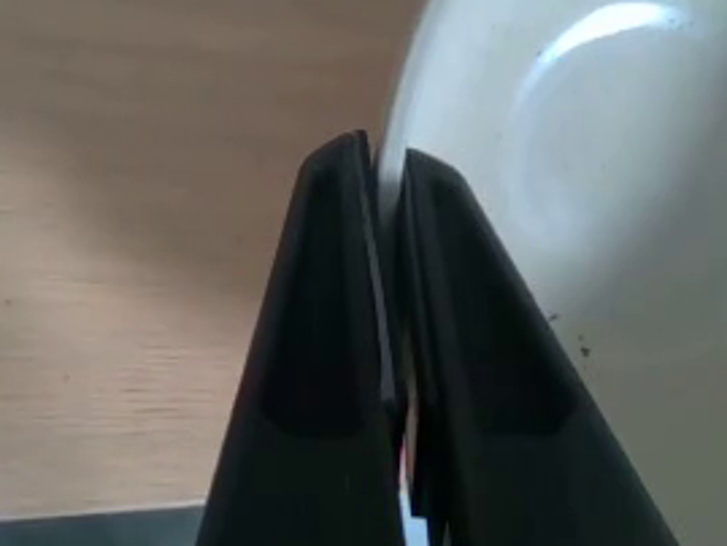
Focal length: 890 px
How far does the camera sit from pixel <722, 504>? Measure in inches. 5.8
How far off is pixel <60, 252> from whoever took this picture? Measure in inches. 5.8
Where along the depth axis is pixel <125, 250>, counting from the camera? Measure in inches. 6.1
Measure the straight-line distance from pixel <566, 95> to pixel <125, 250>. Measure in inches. 3.2
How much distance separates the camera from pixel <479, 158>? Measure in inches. 5.6
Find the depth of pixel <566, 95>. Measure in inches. 5.9
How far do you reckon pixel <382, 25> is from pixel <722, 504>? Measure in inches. 4.5
